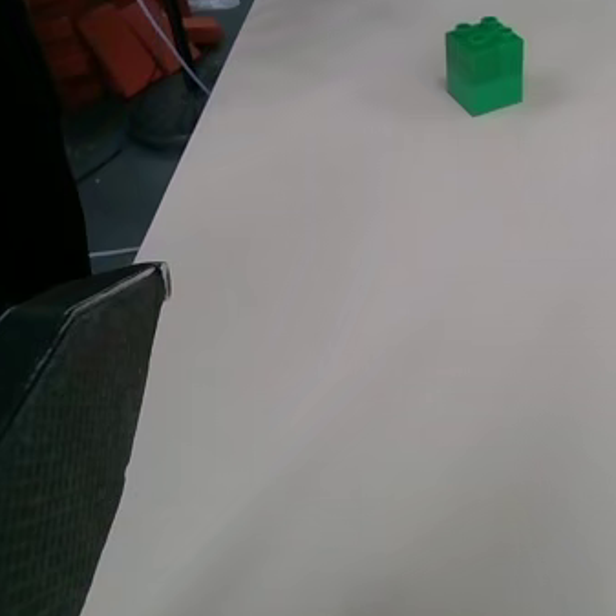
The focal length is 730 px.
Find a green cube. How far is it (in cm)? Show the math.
Location: (485, 52)
Endpoints: (484, 19), (484, 112)
Span in the image = 112 - 19 = 93 px
Actual span: about 4.9 cm
Distance = focal length * actual span / span in the image = 730 * 4.9 / 93 = 38.5 cm
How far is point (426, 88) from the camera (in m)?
0.41
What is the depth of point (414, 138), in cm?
37.6
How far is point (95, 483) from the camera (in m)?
0.08
